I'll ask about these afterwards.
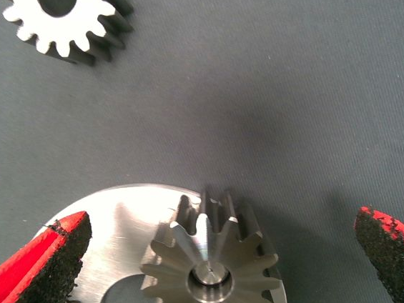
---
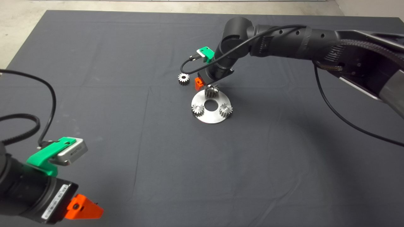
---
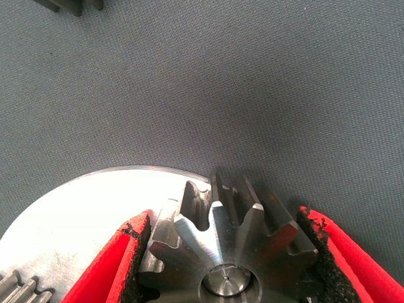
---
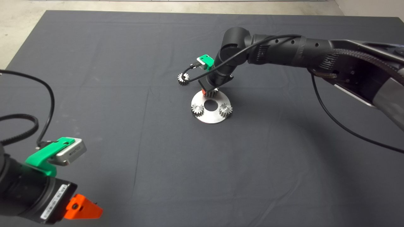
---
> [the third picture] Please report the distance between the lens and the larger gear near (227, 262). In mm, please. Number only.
72
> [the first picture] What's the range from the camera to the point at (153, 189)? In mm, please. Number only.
126
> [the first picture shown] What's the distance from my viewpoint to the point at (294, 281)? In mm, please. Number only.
140
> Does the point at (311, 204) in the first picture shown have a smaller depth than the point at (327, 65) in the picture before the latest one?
no
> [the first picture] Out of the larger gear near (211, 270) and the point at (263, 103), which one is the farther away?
point at (263, 103)
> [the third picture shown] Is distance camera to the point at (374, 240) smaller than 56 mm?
no
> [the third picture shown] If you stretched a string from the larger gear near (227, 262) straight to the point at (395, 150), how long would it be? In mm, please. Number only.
79
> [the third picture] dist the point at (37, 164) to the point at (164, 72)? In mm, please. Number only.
63
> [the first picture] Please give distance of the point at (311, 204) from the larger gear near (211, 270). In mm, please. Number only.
60
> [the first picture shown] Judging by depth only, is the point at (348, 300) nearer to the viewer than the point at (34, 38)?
no
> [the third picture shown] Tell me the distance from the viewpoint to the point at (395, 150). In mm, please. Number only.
103
